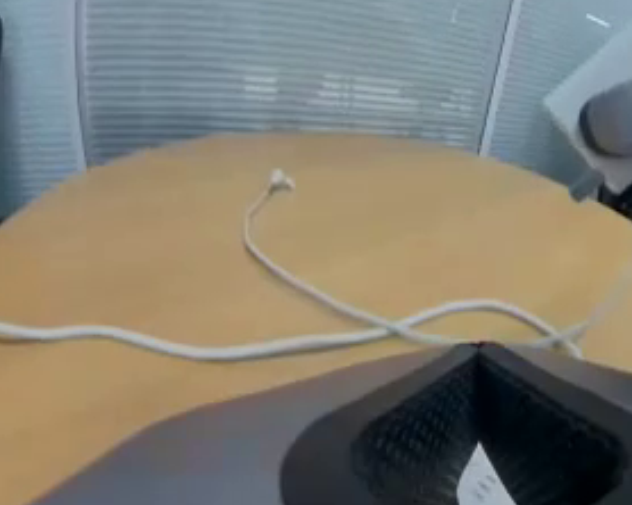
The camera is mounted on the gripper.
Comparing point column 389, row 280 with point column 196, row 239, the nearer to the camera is point column 389, row 280.
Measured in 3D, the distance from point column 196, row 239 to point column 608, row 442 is 0.436 m.
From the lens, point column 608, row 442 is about 0.050 m away.
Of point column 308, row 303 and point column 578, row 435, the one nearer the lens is point column 578, row 435.
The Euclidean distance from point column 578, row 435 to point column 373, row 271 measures 0.327 m.
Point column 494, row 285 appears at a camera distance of 0.352 m.
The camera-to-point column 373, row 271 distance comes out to 0.384 m.
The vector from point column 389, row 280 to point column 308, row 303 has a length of 0.089 m.
